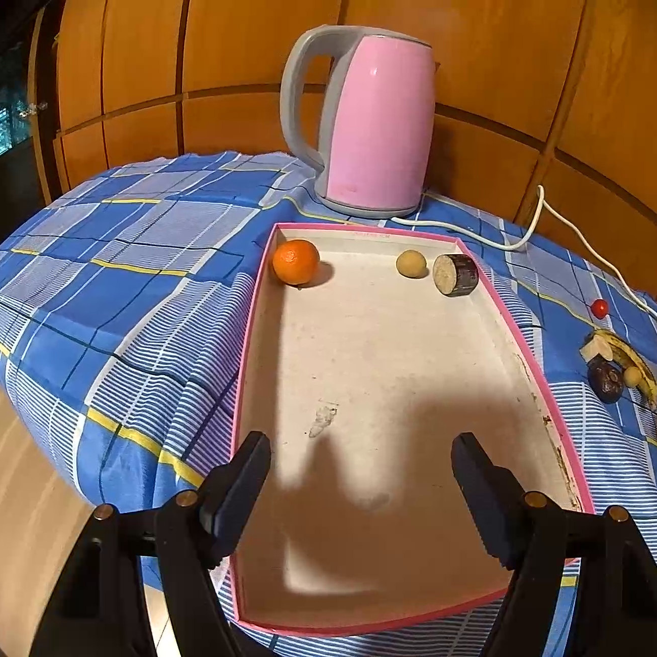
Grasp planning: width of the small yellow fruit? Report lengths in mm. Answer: It's about 29mm across.
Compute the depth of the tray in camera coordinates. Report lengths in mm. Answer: The depth is 222mm.
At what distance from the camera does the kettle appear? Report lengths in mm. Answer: The depth is 270mm.
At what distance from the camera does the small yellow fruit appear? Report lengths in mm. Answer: Looks like 271mm.
